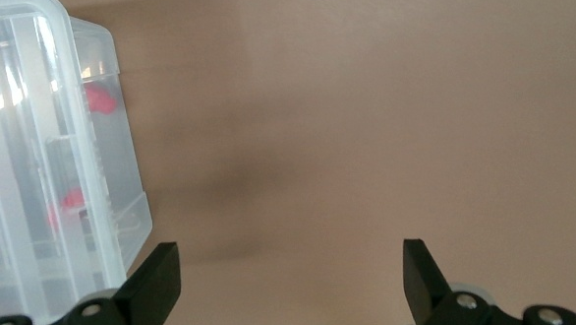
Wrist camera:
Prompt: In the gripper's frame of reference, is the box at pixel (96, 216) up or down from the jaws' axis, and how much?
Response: down by 8.4 centimeters

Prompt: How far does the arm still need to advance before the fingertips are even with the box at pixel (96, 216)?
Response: 23.8 centimeters

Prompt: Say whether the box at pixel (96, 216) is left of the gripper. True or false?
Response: true

